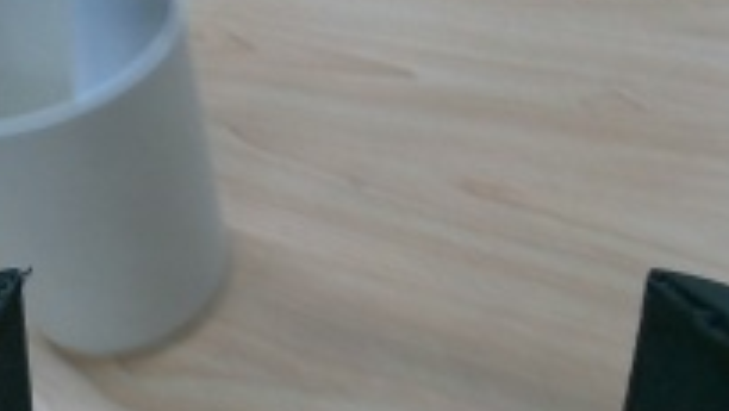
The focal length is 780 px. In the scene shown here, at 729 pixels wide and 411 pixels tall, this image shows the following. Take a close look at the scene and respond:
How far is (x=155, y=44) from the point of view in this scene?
7.27 inches

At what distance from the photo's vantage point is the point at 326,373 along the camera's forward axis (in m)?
0.22

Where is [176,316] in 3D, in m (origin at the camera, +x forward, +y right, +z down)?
(0.227, -0.057, 0.033)

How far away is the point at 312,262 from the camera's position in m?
0.25

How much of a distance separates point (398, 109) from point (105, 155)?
14.7 cm

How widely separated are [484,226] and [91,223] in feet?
0.42

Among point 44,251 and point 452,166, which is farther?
point 452,166

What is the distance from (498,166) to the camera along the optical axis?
27.9 centimetres

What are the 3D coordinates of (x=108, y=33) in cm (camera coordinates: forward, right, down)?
(18.7, -6.3, -4.2)

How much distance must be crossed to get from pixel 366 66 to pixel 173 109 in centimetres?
14.4

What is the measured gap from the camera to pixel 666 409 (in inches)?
3.62

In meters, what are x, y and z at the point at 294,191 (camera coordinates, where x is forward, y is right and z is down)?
(0.274, -0.025, -0.005)

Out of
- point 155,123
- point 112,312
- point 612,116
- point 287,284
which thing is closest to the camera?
point 155,123

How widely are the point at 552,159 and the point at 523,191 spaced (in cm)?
1.9

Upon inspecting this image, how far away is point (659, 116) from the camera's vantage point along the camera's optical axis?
0.961 feet

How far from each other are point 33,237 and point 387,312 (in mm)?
106

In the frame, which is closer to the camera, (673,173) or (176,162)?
(176,162)

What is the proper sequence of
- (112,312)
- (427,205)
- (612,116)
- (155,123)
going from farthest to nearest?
(612,116), (427,205), (112,312), (155,123)

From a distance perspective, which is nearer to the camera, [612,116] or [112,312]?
[112,312]

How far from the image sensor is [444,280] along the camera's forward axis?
9.66 inches

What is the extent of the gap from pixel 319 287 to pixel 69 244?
83mm

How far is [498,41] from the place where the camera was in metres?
0.33

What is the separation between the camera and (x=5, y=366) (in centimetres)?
8.2
